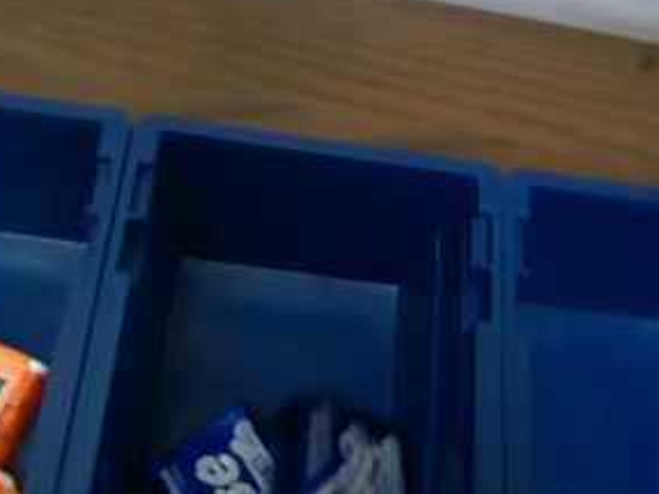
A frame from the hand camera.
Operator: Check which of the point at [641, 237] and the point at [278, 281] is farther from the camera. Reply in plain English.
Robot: Of the point at [641, 237] and the point at [278, 281], the more remote from the camera is the point at [278, 281].
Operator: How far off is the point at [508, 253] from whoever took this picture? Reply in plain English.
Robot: Seen from the camera, the point at [508, 253] lies at a depth of 7.8 in.
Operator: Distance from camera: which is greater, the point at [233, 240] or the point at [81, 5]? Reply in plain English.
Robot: Of the point at [233, 240] and the point at [81, 5], the one farther from the camera is the point at [81, 5].
